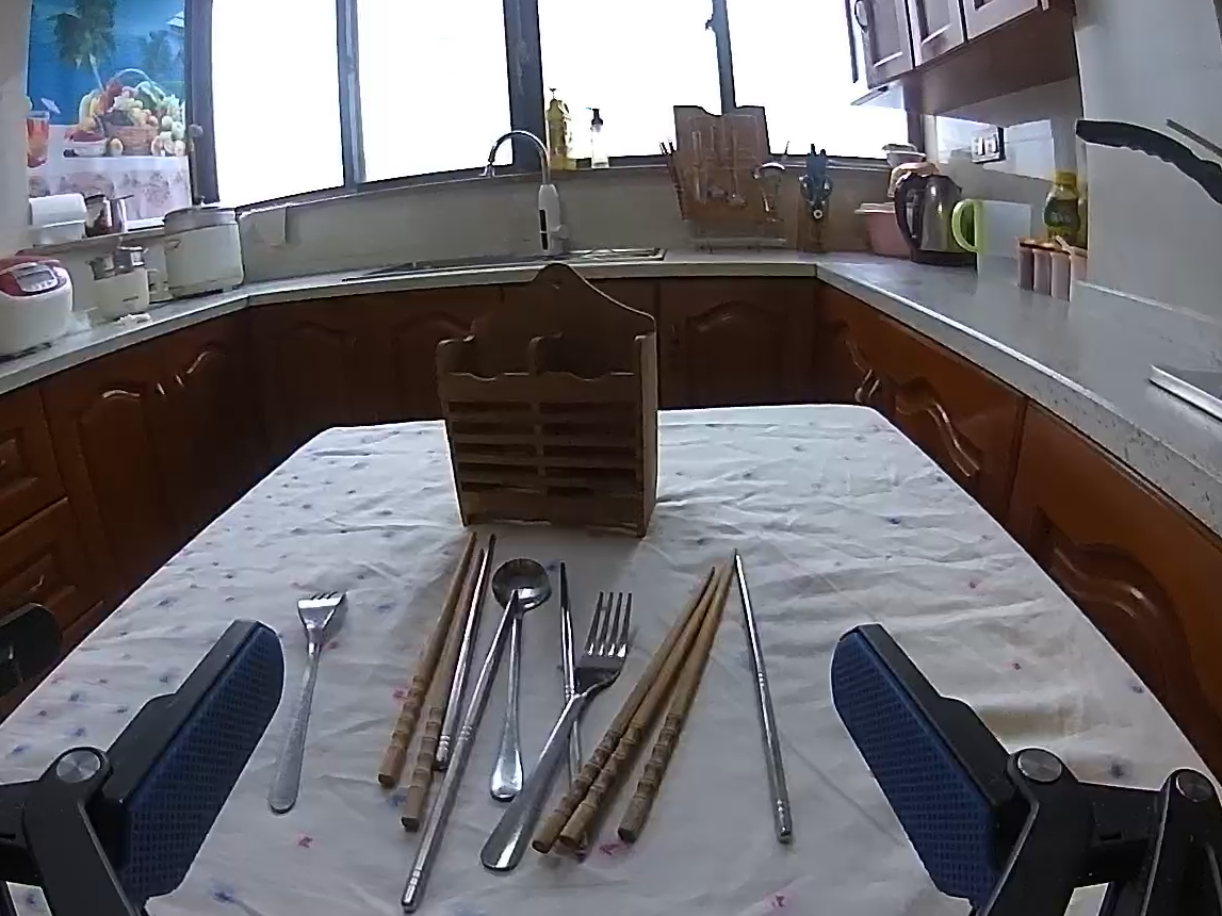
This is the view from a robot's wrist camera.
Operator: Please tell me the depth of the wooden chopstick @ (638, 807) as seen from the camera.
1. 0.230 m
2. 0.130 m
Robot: 1.
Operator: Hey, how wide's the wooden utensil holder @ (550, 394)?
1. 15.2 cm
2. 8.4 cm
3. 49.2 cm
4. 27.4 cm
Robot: 1.
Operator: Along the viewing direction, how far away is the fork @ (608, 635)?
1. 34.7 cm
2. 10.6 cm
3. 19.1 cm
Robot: 1.
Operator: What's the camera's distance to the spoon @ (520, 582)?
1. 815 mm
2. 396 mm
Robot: 2.
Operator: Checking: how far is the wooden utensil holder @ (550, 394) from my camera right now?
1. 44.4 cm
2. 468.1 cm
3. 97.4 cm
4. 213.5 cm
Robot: 1.
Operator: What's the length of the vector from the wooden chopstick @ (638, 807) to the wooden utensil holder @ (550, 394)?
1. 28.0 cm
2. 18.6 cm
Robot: 1.
